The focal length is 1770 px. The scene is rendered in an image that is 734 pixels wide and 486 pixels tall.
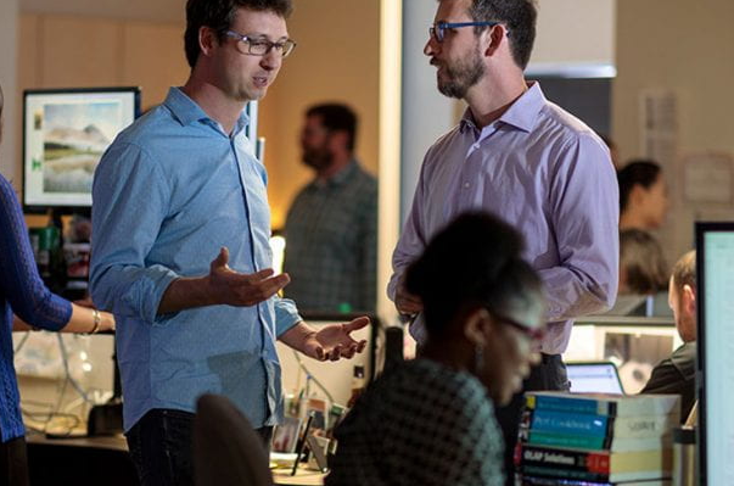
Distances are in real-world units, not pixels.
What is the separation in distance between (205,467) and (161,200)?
837 mm

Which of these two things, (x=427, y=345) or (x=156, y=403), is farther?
(x=156, y=403)

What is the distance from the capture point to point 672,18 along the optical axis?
808 centimetres

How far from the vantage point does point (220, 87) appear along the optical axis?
337cm

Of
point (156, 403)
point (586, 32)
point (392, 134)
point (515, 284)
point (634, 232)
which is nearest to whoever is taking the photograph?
point (515, 284)

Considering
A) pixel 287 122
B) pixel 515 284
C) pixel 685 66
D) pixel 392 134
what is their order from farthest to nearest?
pixel 287 122 → pixel 685 66 → pixel 392 134 → pixel 515 284

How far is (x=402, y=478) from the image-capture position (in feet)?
7.64

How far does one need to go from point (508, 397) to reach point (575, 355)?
2273 mm

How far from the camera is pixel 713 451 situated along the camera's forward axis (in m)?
2.77

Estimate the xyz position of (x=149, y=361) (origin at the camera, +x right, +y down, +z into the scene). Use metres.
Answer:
(-0.40, 0.22, 3.23)

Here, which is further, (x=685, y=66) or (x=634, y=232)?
(x=685, y=66)

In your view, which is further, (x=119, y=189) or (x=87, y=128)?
(x=87, y=128)

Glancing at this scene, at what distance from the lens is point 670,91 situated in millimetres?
8077

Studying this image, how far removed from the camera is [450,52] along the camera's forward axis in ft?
11.4

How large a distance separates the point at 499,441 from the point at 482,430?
73 mm

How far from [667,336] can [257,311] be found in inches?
62.4

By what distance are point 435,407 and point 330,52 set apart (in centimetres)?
710

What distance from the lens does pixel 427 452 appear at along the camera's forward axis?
2.30m

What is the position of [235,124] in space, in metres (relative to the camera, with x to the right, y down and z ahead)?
(-0.26, -0.23, 3.44)

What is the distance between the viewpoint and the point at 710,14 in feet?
26.1

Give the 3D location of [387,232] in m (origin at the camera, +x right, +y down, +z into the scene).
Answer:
(0.06, -0.03, 4.92)

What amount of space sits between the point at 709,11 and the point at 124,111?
375cm

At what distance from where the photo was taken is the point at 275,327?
3.53m
